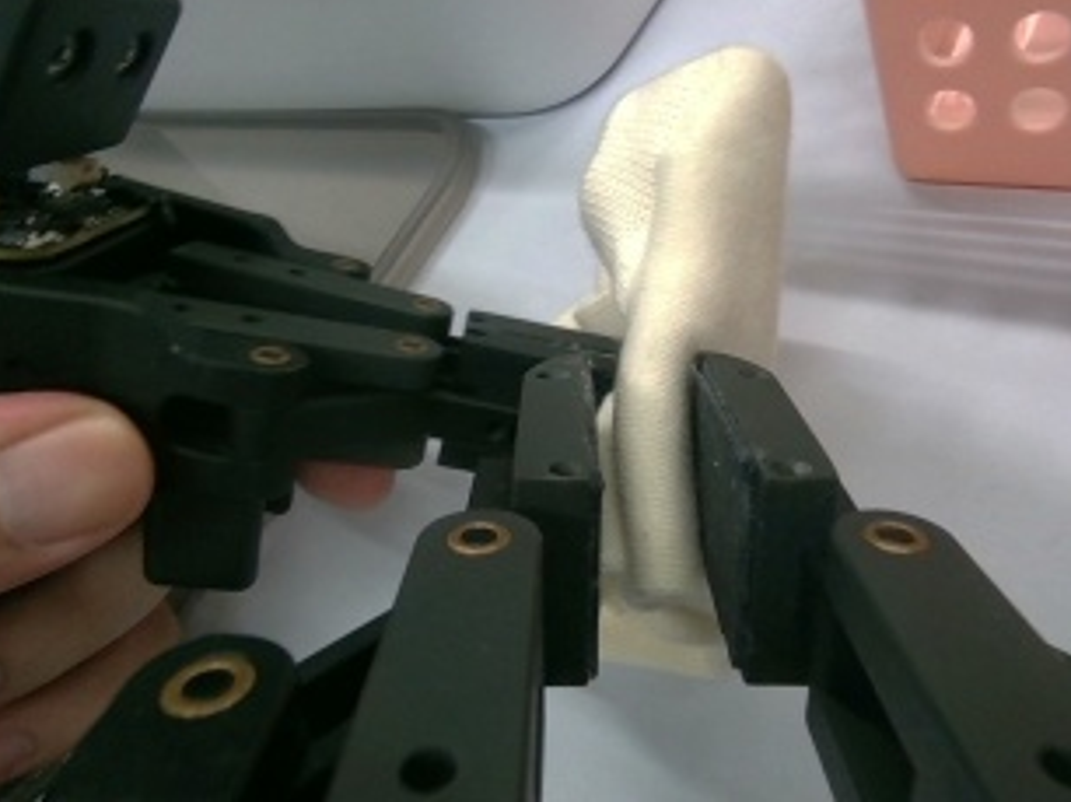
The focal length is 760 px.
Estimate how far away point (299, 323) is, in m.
0.118
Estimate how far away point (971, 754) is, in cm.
4.5
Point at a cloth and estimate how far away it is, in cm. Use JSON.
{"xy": [684, 180], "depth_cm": 9.4}
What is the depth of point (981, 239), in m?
0.153
